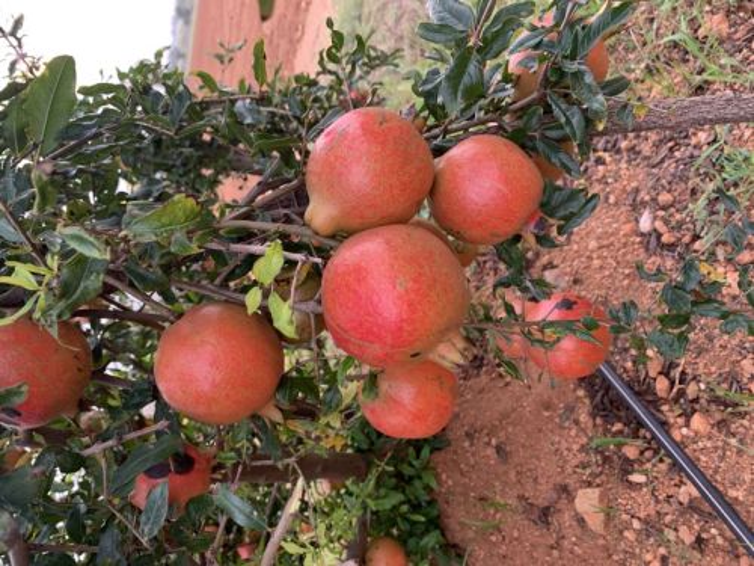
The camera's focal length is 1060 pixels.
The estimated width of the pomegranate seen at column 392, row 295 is 79 mm.
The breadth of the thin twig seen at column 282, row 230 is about 4 mm.
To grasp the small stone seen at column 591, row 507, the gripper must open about 31 mm.
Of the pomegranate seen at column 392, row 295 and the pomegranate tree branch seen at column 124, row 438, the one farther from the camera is the pomegranate tree branch.
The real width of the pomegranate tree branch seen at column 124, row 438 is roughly 4 mm.
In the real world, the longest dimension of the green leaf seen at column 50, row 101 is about 53 mm.
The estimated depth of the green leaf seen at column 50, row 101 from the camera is 582 mm.
